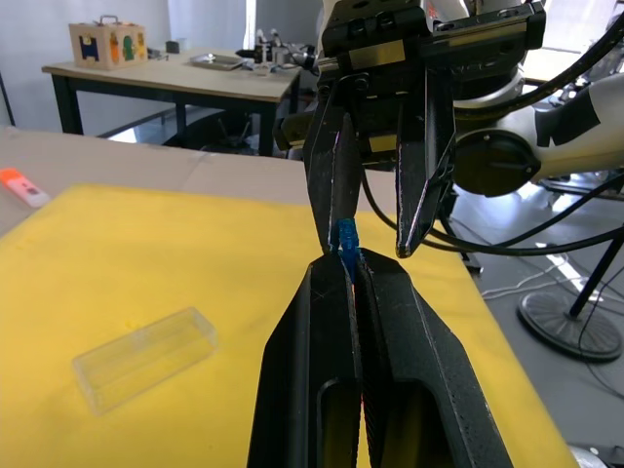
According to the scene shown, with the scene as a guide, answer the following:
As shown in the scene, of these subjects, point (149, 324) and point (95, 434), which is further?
point (149, 324)

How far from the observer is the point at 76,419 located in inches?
9.49

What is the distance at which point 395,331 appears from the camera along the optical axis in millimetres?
65

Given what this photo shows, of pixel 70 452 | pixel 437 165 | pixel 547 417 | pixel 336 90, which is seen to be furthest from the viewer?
pixel 547 417

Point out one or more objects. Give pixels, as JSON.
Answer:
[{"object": "clear rectangular plastic cover", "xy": [144, 357]}]

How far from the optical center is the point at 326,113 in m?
0.149

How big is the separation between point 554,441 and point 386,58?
29.0 cm

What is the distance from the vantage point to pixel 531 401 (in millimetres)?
298

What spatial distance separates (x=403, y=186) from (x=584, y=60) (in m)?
0.170

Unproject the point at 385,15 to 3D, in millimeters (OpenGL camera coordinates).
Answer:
(25, 75, -131)

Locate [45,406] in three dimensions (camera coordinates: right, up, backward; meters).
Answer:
(-0.173, -0.112, -0.246)

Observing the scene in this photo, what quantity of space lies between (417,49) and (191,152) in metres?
0.648

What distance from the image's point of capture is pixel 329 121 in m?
0.144

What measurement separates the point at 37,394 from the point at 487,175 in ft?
1.168

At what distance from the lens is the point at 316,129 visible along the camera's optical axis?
0.144 meters

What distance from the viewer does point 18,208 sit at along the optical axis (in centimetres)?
47.0

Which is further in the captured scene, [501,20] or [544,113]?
[544,113]

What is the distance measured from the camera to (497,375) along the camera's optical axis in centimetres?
31.5
